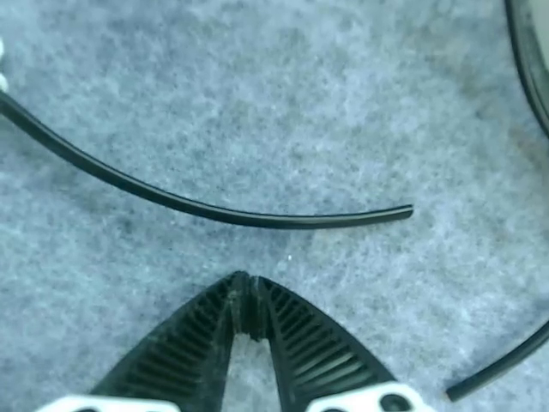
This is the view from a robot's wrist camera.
- Could you estimate how far the spot at [495, 347] is from the camera?
- approximately 0.133 meters
- How far is the spot at [499, 164] from where the picture was taken?
- approximately 0.130 meters
- How far away from the viewer does the spot at [57, 192] sit?
- approximately 0.122 meters
- Is the spot at [111, 158] more than 0.059 meters from where the picture was taken? Write 1 for yes and 0 for no.
- 1
- Depth to the spot at [120, 236], please.
- approximately 0.124 meters
- Find the distance between the spot at [3, 118] and the camera.
- approximately 0.119 meters
- Estimate the distance between the camera and the spot at [414, 360].
- approximately 0.132 meters
